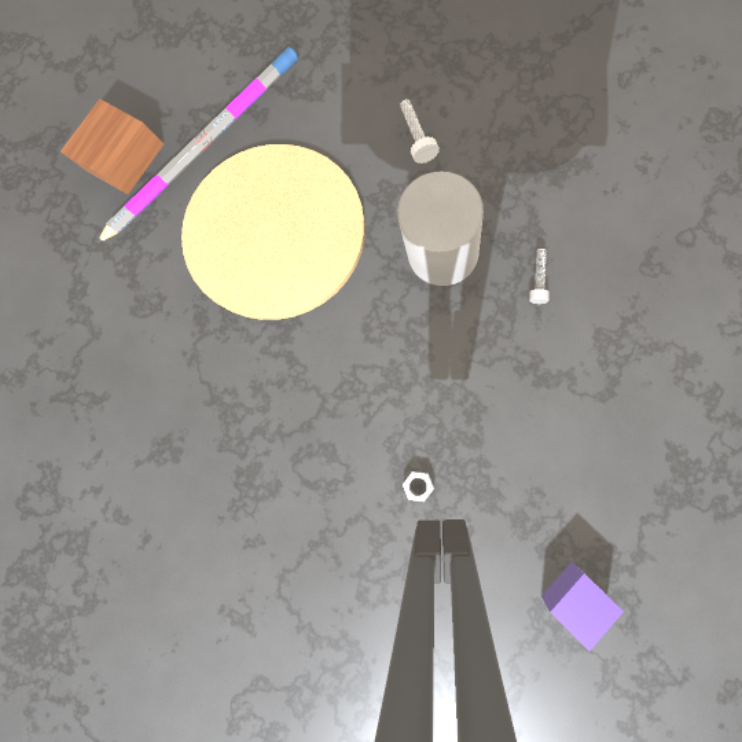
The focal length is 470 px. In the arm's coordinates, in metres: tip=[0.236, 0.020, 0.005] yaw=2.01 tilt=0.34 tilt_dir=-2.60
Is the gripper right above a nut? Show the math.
Nut: pixel (410, 491)
Spot straight below the gripper: (445, 509)
Offset right in the picture ≈ -0.016 m
Offset up in the picture ≈ 0.010 m
Picture right, in the arm's axes = (cos(yaw), sin(yaw)) = (cos(2.01), sin(2.01)) = (-0.425, 0.905)
Picture up, in the arm's axes = (-sin(yaw), cos(yaw)) = (-0.905, -0.425)
Move = offset right × picture right + offset up × picture up = -0.016 × (-0.425, 0.905) + 0.010 × (-0.905, -0.425) = (-0.002, -0.019) m
Goal = tip + move = (0.236, 0.020) + (-0.002, -0.019) = (0.234, 0.001) m
Length of the move = √((-0.002)² + (-0.019)²) = 0.019 m
Lined up (within 0.02 m)? 0.019 < 0.02, so yes
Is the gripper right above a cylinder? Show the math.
Cylinder: pixel (441, 227)
Spot straight below the gripper: (445, 509)
Offset right in the picture ≈ 0.002 m
Offset up in the picture ≈ 0.122 m
Picture right, in the arm's axes = (cos(yaw), sin(yaw)) = (cos(2.01), sin(2.01)) = (-0.425, 0.905)
Picture up, in the arm's axes = (-sin(yaw), cos(yaw)) = (-0.905, -0.425)
Move = offset right × picture right + offset up × picture up = 0.002 × (-0.425, 0.905) + 0.122 × (-0.905, -0.425) = (-0.111, -0.050) m
Goal = tip + move = (0.236, 0.020) + (-0.111, -0.050) = (0.125, -0.030) m
Length of the move = √((-0.111)² + (-0.050)²) = 0.122 m
Lined up (within 0.02 m)? 0.122 ≥ 0.02, so no
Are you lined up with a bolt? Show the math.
Bolt: pixel (540, 279)
Spot straight below the gripper: (445, 509)
Offset right in the picture ≈ 0.050 m
Offset up in the picture ≈ 0.110 m
Picture right, in the arm's axes = (cos(yaw), sin(yaw)) = (cos(2.01), sin(2.01)) = (-0.425, 0.905)
Picture up, in the arm's axes = (-sin(yaw), cos(yaw)) = (-0.905, -0.425)
Move = offset right × picture right + offset up × picture up = 0.050 × (-0.425, 0.905) + 0.110 × (-0.905, -0.425) = (-0.121, -0.001) m
Goal = tip + move = (0.236, 0.020) + (-0.121, -0.001) = (0.115, 0.019) m
Length of the move = √((-0.121)² + (-0.001)²) = 0.121 m
Lined up (within 0.02 m)? 0.121 ≥ 0.02, so no
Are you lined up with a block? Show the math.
Block: pixel (580, 606)
Spot straight below the gripper: (445, 509)
Offset right in the picture ≈ 0.055 m
Offset up in the picture ≈ -0.037 m
Picture right, in the arm's axes = (cos(yaw), sin(yaw)) = (cos(2.01), sin(2.01)) = (-0.425, 0.905)
Picture up, in the arm's axes = (-sin(yaw), cos(yaw)) = (-0.905, -0.425)
Move = offset right × picture right + offset up × picture up = 0.055 × (-0.425, 0.905) + (-0.037) × (-0.905, -0.425) = (0.010, 0.066) m
Goal = tip + move = (0.236, 0.020) + (0.010, 0.066) = (0.246, 0.086) m
Length of the move = √(0.010² + 0.066²) = 0.067 m
Lined up (within 0.02 m)? 0.067 ≥ 0.02, so no
